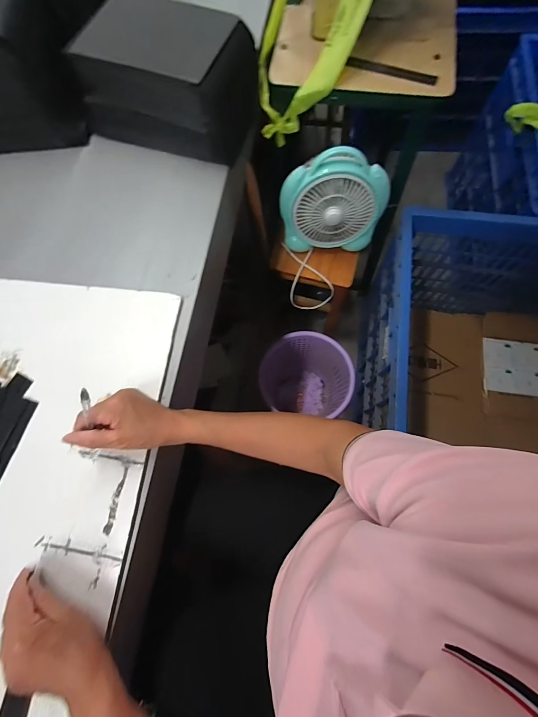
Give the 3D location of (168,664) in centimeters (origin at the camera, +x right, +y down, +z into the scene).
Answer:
(-13.8, 42.1, 43.5)

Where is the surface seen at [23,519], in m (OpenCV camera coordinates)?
(-0.315, 0.207, 0.404)

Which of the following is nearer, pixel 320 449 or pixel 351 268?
pixel 320 449

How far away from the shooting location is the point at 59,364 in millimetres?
465

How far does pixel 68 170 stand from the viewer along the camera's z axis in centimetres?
58.9

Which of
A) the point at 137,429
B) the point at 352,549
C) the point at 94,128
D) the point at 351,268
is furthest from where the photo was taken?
the point at 351,268

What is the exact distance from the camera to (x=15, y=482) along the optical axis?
1.366 ft

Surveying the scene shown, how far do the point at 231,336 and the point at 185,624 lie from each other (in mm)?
776

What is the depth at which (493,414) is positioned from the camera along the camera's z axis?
1.102 metres

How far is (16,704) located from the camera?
347 mm

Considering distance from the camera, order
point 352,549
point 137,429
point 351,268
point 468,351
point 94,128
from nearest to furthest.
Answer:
point 352,549, point 137,429, point 94,128, point 351,268, point 468,351

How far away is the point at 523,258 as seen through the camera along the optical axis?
2.927 ft

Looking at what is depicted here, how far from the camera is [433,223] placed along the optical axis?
869mm

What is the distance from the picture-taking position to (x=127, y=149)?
1.982 feet

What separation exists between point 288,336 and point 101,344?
0.569 metres

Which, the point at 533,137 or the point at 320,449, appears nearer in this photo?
the point at 320,449

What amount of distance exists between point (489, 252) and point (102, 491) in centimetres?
108.6

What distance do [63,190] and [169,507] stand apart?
23.23 inches

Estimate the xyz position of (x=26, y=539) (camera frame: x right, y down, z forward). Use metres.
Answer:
(-0.305, 0.228, 0.396)

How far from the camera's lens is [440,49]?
608 millimetres

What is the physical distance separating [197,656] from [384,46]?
1.082m

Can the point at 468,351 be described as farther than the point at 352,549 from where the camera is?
Yes

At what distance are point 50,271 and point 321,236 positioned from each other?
0.586 m
